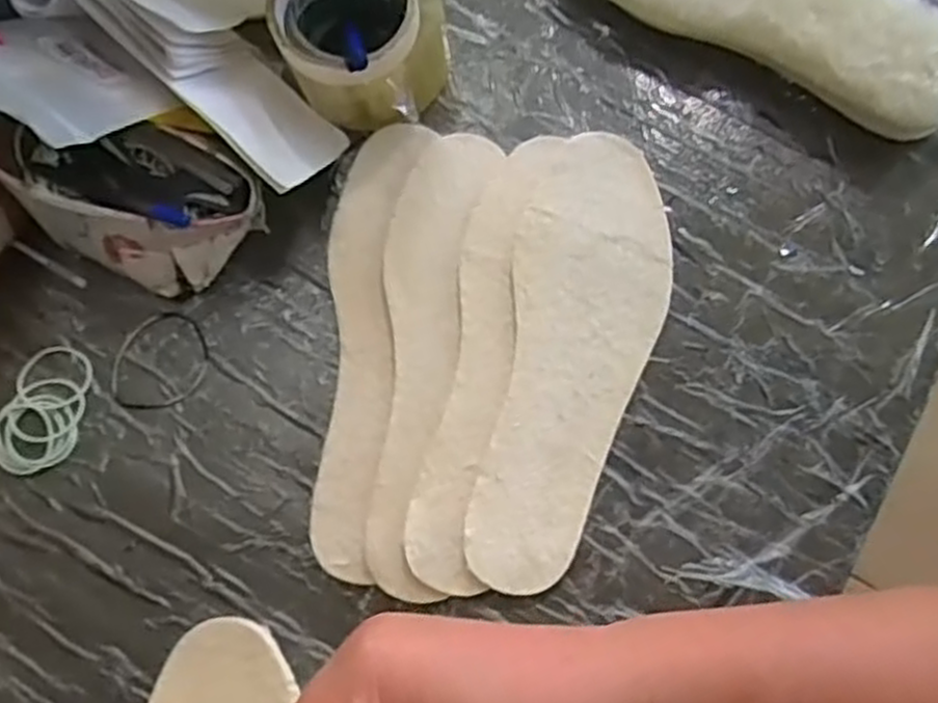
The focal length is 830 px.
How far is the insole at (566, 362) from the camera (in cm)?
49.0
